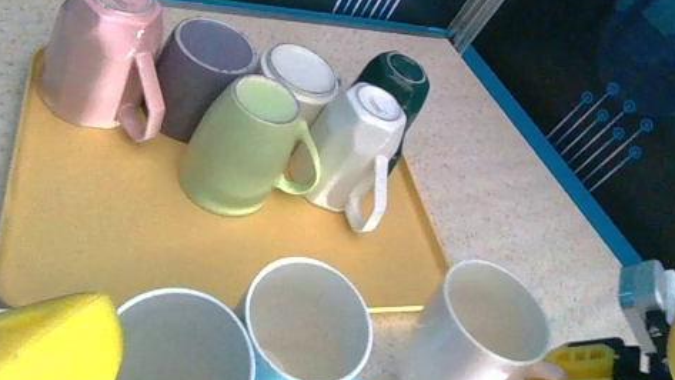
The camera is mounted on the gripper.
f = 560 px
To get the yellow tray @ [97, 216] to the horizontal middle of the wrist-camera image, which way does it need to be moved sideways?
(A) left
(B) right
B
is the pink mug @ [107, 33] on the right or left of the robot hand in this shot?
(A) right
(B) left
B
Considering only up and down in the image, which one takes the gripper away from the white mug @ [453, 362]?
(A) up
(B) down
A
